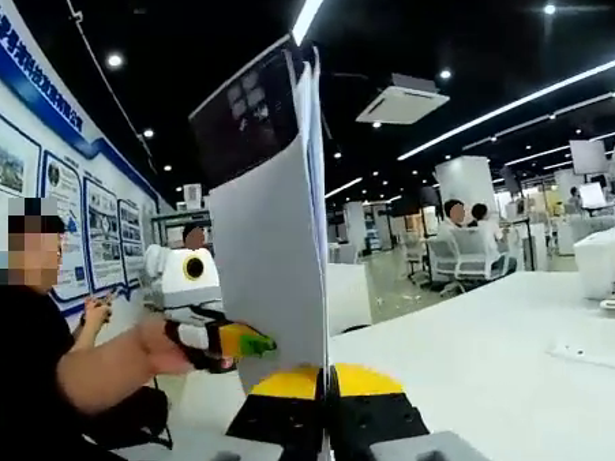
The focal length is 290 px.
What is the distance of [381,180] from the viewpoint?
17.636ft

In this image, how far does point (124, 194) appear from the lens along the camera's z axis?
342.4cm

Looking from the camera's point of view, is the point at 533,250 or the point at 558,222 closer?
the point at 533,250

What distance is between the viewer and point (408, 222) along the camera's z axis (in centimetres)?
500.0

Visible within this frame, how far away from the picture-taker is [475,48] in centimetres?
232.8

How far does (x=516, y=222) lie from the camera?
8.889ft

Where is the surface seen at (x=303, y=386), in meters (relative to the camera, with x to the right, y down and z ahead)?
(-0.002, 0.054, 0.089)

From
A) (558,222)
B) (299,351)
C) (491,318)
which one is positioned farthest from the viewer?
(558,222)

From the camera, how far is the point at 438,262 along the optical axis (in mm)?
3419

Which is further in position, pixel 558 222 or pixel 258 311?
pixel 558 222

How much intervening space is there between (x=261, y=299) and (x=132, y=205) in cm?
441.2

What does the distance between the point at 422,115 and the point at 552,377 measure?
3806mm

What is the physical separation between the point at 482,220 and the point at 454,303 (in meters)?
2.509

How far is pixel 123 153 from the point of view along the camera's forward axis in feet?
11.011

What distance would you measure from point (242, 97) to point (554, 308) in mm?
1098

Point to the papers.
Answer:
(269,266)

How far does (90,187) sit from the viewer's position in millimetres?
2288

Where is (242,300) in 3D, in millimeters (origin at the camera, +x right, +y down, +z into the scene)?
(-56, 60, 237)
